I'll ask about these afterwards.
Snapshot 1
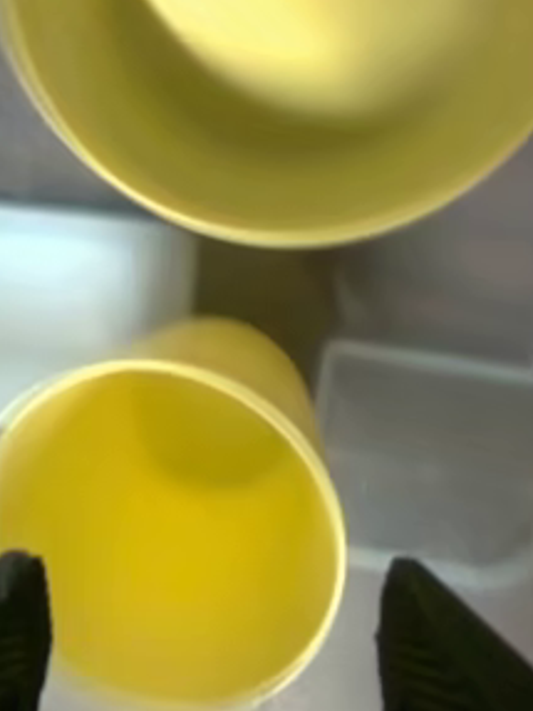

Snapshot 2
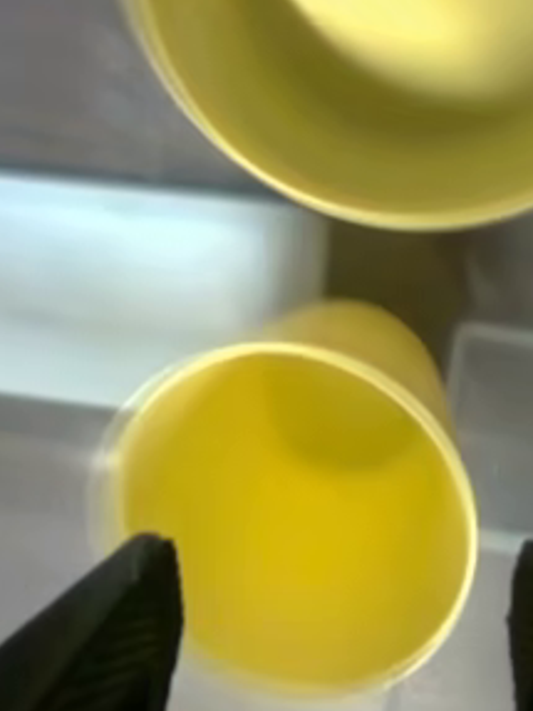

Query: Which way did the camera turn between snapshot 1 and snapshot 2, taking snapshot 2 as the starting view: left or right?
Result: right
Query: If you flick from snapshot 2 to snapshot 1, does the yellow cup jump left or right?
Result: left
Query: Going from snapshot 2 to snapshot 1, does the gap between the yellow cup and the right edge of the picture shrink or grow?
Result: grow
